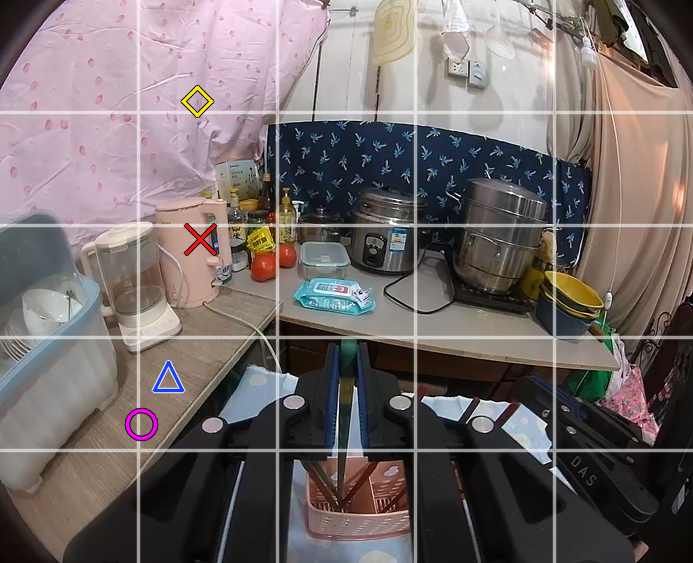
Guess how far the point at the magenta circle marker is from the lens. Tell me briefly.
10.6 inches from the camera.

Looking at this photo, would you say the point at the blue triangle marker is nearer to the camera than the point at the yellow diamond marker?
yes

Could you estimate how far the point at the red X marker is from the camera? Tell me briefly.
About 20.8 inches from the camera.

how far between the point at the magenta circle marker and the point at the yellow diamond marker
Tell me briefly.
Best guess: 34.1 inches.

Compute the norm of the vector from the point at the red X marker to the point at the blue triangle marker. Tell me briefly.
Roughly 12.0 inches.

